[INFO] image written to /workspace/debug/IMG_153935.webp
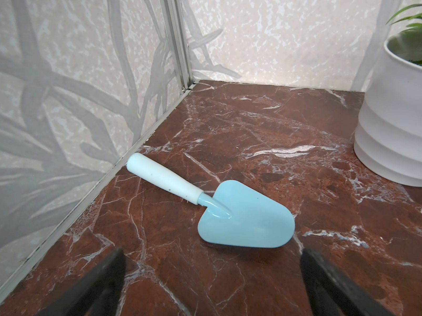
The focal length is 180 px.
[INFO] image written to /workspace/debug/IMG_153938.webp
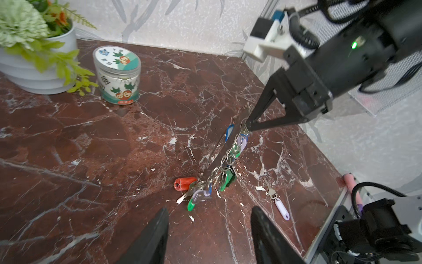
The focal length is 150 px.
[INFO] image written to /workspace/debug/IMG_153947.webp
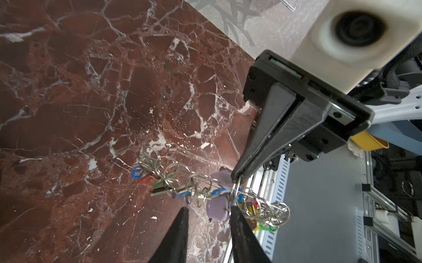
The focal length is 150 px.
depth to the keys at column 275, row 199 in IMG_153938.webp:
14.6 inches.
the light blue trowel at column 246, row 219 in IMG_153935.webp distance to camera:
7.1 inches.
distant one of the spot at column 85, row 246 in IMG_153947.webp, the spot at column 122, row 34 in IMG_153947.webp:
The spot at column 122, row 34 in IMG_153947.webp.
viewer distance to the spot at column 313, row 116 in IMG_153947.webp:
4.4 inches.
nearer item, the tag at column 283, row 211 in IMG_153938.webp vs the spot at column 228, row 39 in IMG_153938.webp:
The tag at column 283, row 211 in IMG_153938.webp.
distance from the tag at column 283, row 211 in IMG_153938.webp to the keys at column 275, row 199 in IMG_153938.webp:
1.1 inches.
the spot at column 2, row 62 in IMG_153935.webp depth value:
7.6 inches.
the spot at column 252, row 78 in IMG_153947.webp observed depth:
5.7 inches.
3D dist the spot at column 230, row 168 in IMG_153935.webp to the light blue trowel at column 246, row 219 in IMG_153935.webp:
3.1 inches.
